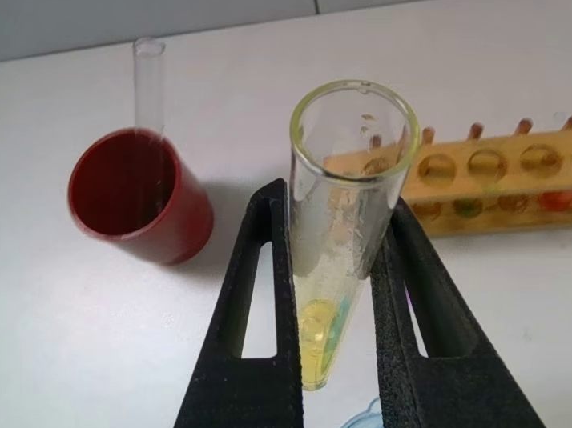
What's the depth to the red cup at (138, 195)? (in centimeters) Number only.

42.1

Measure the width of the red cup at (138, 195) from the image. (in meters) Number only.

0.109

